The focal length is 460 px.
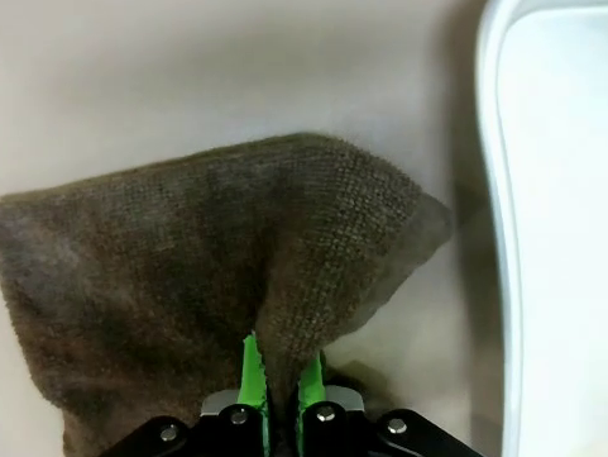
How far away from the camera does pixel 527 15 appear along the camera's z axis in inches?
5.32

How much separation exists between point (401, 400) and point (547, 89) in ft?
0.42

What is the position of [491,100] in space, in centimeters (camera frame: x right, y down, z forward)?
(5.2, -3.5, 11.7)

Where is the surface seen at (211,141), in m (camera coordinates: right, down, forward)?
(-0.029, -0.028, 0.142)

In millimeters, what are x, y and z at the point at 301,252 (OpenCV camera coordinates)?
(-1, 7, 136)

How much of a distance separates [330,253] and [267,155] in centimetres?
3.5

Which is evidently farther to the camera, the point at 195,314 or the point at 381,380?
the point at 381,380

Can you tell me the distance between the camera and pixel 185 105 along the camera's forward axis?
13.8 centimetres

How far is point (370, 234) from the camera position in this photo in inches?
5.36

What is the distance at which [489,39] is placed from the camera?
11.4 centimetres

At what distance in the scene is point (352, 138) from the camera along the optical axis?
145mm

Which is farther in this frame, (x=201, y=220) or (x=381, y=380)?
(x=381, y=380)

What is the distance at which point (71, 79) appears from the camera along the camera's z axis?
13.2 cm

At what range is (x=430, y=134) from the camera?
0.481ft

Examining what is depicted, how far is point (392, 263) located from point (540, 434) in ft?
0.40

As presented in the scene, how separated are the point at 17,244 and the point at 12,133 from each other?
3.9 cm

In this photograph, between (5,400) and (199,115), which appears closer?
(199,115)

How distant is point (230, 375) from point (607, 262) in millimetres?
156

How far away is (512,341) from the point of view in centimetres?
13.6

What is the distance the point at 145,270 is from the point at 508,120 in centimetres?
13.1

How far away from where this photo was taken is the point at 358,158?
0.453ft
